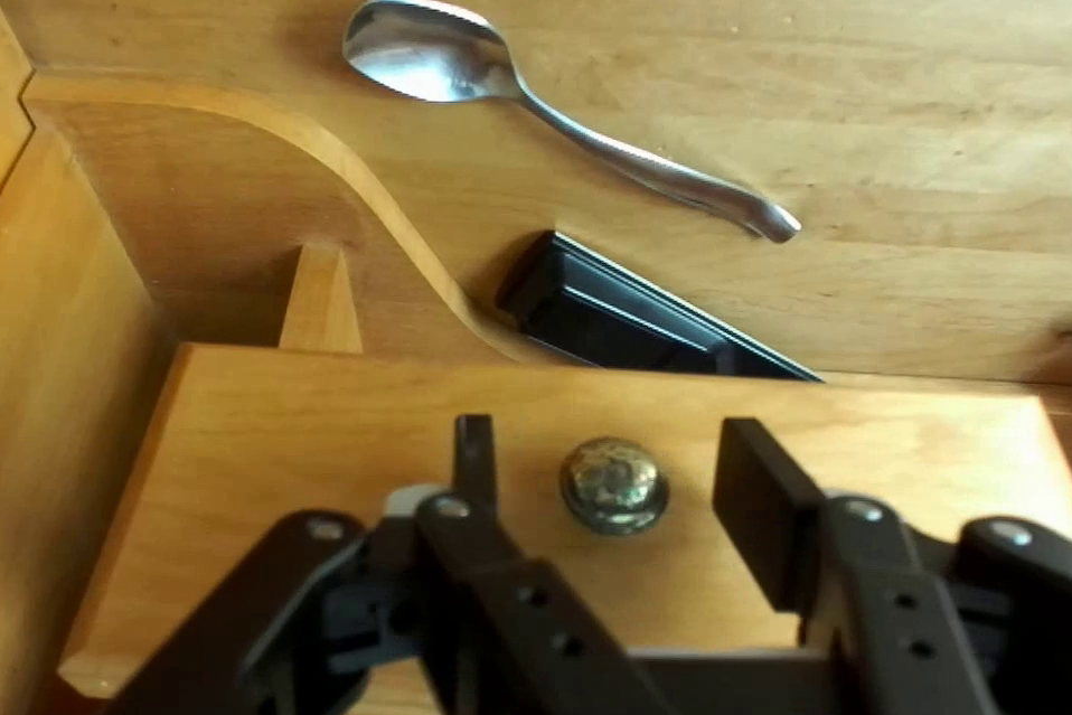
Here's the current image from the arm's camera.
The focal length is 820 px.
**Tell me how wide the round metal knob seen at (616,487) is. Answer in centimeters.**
around 2.1 cm

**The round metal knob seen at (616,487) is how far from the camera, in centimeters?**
around 16.3 cm

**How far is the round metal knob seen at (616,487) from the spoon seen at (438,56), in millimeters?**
around 182 mm

